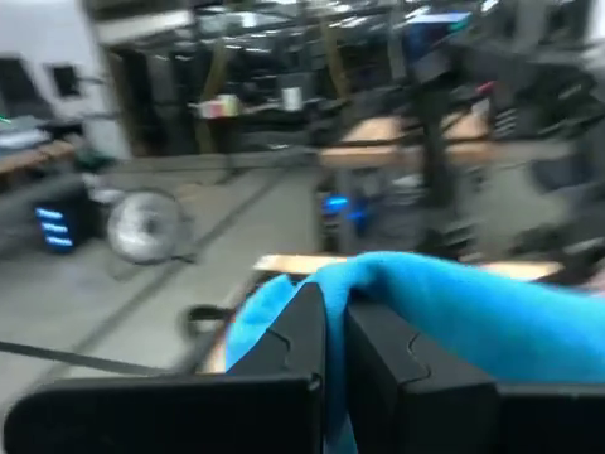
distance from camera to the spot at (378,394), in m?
0.069 m, roughly.

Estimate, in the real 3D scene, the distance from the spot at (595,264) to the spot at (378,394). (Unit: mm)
My estimate is 721 mm.

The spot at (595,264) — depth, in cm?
Maybe 63.5 cm.

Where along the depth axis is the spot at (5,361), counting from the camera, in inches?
Maybe 88.5 in.

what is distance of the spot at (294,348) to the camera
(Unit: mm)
I'd estimate 69 mm.

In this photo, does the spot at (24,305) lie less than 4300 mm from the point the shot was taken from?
Yep

